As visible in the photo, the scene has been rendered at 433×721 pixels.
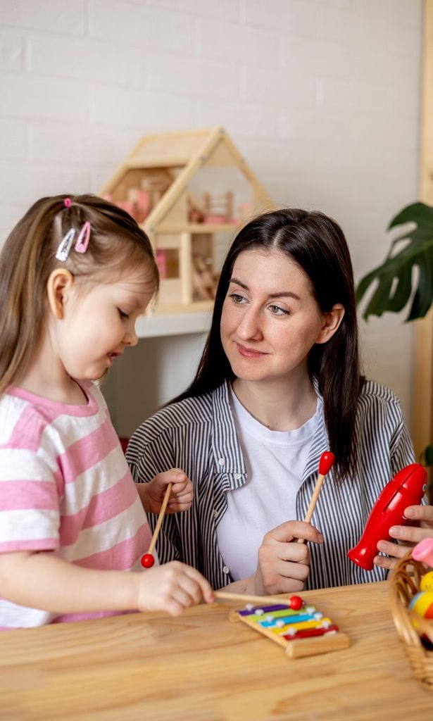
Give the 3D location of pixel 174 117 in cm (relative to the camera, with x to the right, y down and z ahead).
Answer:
(-14, -82, 281)

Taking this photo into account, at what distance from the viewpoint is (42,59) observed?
2504 mm

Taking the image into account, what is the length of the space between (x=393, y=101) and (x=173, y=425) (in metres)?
2.34

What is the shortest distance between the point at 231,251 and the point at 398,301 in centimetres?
104

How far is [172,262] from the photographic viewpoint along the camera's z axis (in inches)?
93.2

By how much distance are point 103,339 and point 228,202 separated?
1.51m

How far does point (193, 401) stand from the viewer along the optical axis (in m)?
1.68

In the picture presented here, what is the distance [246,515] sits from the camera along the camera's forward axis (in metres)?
1.61

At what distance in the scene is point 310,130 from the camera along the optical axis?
3195 millimetres

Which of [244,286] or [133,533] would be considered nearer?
[133,533]

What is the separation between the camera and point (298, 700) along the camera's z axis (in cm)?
89

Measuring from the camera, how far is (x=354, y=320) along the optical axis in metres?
1.70

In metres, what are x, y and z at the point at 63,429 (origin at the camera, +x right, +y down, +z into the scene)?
(-0.20, 0.09, 1.10)

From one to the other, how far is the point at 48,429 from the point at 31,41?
1.77 m

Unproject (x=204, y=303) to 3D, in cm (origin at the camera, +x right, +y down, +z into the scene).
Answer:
(-3, -16, 243)

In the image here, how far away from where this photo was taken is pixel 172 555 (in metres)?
1.55

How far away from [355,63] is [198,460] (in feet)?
7.37

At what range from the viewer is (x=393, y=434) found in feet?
5.71

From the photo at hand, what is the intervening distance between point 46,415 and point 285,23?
242 cm

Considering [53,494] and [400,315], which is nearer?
[53,494]

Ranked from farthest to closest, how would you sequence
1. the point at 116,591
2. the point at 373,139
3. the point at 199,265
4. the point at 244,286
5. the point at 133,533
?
1. the point at 373,139
2. the point at 199,265
3. the point at 244,286
4. the point at 133,533
5. the point at 116,591

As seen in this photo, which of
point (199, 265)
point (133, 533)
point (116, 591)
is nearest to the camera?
point (116, 591)

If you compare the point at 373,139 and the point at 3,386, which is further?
the point at 373,139
